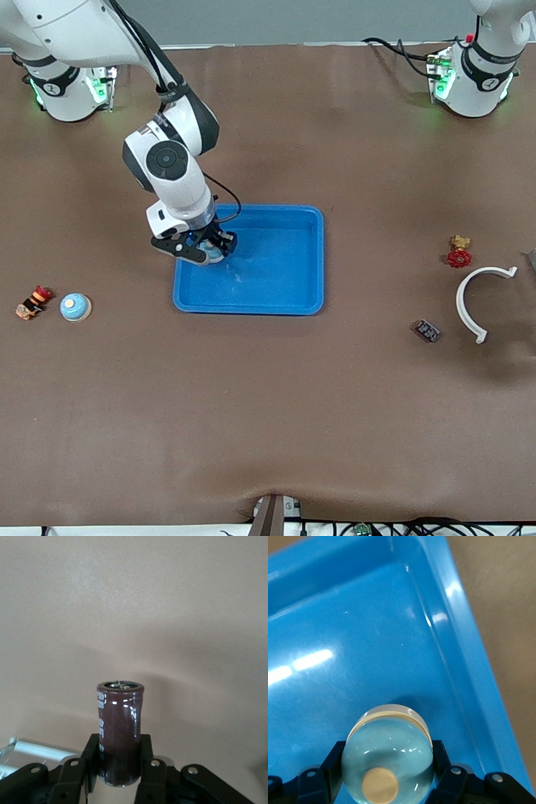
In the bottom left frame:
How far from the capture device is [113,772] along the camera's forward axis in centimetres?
12.8

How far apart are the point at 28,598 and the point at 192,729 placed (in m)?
0.20

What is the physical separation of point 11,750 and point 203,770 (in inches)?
8.40

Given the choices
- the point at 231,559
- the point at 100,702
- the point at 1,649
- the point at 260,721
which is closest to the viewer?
the point at 100,702

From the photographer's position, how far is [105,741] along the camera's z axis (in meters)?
0.13

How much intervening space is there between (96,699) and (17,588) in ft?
0.43

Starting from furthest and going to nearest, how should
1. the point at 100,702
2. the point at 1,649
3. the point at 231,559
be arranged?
the point at 1,649 → the point at 231,559 → the point at 100,702

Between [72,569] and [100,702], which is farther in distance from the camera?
[72,569]

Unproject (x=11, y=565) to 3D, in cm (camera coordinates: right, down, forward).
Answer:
(-11.5, -9.9, 20.3)

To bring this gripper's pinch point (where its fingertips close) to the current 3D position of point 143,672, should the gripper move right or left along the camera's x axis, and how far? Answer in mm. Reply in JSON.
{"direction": "right", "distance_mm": 20}

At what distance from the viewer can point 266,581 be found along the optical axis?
0.545ft

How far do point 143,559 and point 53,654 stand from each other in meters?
0.12

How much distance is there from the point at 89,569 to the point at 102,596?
0.083 feet

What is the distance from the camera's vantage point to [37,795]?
0.10 meters

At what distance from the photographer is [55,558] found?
19.4 cm

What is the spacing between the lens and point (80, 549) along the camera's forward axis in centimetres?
18.8

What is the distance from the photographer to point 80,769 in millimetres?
111

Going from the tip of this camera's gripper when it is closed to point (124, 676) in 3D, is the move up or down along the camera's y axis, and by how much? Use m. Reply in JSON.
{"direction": "up", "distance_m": 0.058}

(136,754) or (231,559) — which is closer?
(136,754)

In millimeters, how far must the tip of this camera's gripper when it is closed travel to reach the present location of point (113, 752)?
40

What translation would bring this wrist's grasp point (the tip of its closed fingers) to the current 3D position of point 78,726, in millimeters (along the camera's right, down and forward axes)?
(-48, -4, 63)

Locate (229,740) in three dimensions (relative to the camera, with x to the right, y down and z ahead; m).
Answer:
(0.088, 0.065, 0.198)

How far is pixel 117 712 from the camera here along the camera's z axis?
0.12 metres

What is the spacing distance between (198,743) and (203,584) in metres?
0.14

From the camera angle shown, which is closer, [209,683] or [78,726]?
[209,683]

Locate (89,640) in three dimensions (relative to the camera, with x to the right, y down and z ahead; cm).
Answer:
(-4.2, -2.8, 20.4)

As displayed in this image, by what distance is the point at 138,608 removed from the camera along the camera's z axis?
18.9cm
